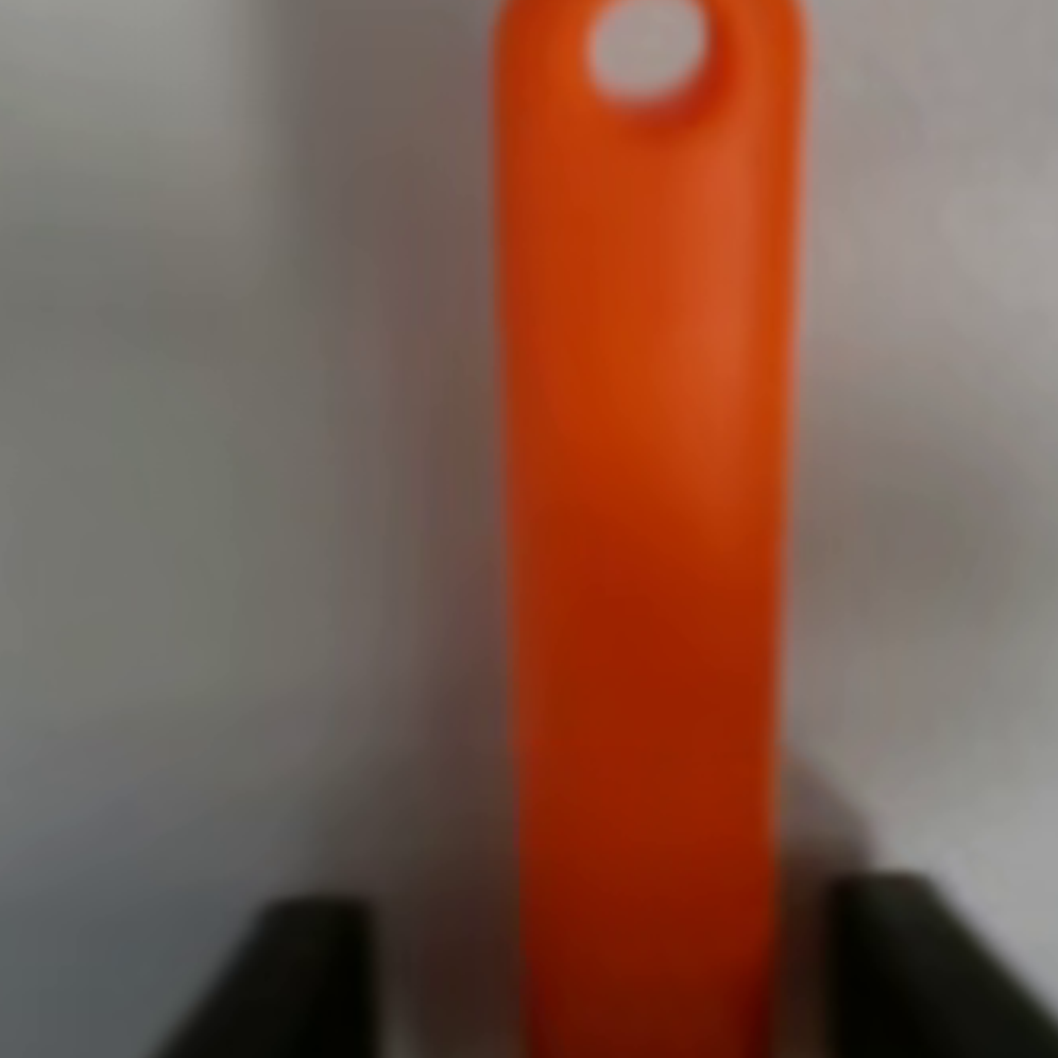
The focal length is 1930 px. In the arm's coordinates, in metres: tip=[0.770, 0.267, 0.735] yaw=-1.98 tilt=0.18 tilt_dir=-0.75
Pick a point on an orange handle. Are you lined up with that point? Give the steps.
Orange handle: at (648, 521)
Going straight down, the gripper lands at: (590, 966)
Gap right in the image ≈ 0.001 m
Gap up in the image ≈ 0.035 m
Image right, in the arm's axes = (cos(yaw), sin(yaw)) = (cos(-1.98), sin(-1.98)) = (-0.398, -0.917)
Image up, in the arm's axes = (-sin(yaw), cos(yaw)) = (0.917, -0.398)
Move = gap right × image right + gap up × image up = 0.001 × (-0.398, -0.917) + 0.035 × (0.917, -0.398) = (0.032, -0.015) m
Goal = tip + move = (0.770, 0.267) + (0.032, -0.015) = (0.802, 0.252) m
Distance to move = √(0.032² + (-0.015)²) = 0.035 m
Lined up (within 0.02 m)? 0.035 ≥ 0.02, so no
